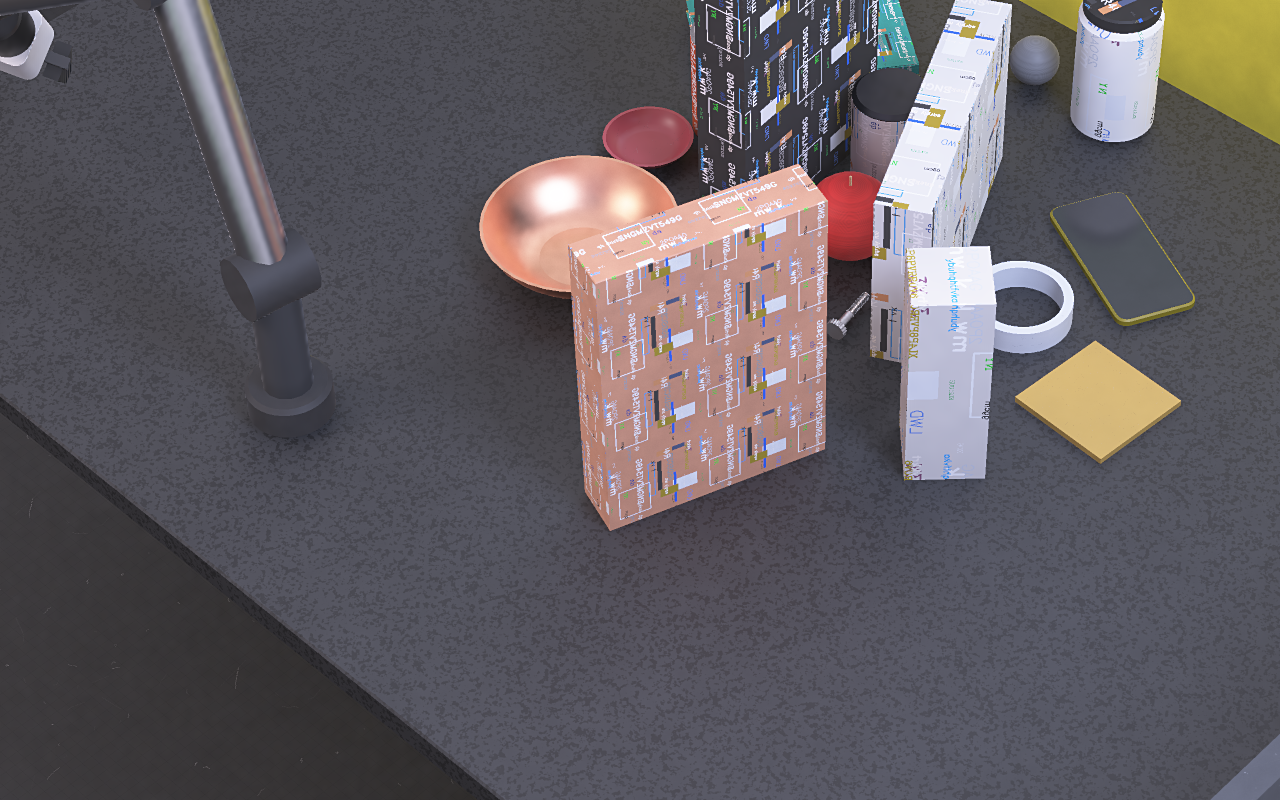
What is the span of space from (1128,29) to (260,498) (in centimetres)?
89.6

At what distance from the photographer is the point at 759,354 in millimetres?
2613

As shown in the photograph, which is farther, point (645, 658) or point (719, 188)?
point (719, 188)

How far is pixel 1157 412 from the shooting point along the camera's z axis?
9.002ft

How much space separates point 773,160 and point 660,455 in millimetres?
370

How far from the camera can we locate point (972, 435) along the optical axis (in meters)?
2.67

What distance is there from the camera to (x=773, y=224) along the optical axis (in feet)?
8.25

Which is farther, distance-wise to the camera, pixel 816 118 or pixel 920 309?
pixel 816 118

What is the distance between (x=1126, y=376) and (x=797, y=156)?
37.3 centimetres

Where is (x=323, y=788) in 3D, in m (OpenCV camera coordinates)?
(-0.333, 0.408, 3.337)

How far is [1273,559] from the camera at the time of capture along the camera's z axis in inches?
103.60

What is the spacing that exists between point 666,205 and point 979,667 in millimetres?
576

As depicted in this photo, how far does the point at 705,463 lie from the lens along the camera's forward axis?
2675mm

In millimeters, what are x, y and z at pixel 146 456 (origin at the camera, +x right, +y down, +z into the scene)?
(-429, 49, 2757)

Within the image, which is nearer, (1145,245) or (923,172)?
(923,172)

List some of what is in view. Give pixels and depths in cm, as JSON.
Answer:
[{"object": "box", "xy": [701, 344], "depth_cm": 257.2}, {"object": "bowl", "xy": [563, 214], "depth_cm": 294.1}]

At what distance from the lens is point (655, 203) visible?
2.91 m

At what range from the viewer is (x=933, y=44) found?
3.11 m
